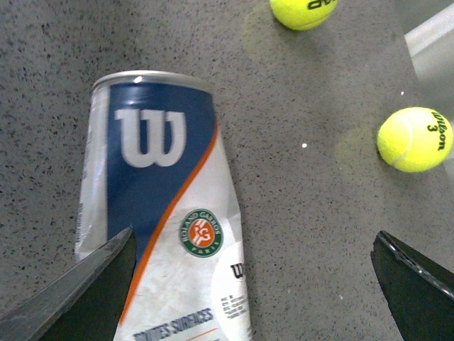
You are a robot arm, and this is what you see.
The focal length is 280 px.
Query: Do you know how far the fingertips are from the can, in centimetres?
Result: 7.2 cm
